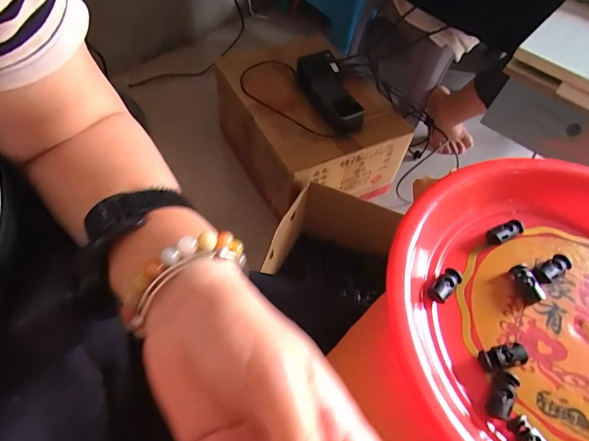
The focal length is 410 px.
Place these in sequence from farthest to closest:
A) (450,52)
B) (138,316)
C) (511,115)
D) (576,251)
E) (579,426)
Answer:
1. (450,52)
2. (511,115)
3. (576,251)
4. (579,426)
5. (138,316)

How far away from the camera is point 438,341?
27.3 centimetres

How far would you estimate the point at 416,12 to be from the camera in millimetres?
832

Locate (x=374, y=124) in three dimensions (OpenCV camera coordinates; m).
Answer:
(0.158, -0.192, 0.818)

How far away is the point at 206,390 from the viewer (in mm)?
176

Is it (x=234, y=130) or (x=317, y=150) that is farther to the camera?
(x=234, y=130)

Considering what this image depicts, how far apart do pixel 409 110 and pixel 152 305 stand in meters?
0.961

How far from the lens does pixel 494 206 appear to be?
0.332m

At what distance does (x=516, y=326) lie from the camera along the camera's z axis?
0.279 m

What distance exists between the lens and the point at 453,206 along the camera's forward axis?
0.318 meters

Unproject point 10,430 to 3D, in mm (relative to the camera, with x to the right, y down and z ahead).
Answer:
(-166, 122, 236)

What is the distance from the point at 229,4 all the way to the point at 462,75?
0.747 m

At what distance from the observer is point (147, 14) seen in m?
1.081

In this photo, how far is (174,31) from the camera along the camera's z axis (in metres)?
1.147

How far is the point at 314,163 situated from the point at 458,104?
1.366ft

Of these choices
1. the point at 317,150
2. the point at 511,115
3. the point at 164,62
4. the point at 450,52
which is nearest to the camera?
the point at 511,115

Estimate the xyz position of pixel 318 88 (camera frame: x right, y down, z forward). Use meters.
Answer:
(0.049, -0.277, 0.851)

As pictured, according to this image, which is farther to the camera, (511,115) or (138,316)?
(511,115)

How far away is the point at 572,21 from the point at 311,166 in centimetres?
41.6

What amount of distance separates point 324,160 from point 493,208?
44.8 cm

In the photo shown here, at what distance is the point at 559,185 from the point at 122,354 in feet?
1.172

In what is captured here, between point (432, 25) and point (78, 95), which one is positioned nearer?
point (78, 95)

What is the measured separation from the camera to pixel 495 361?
261mm
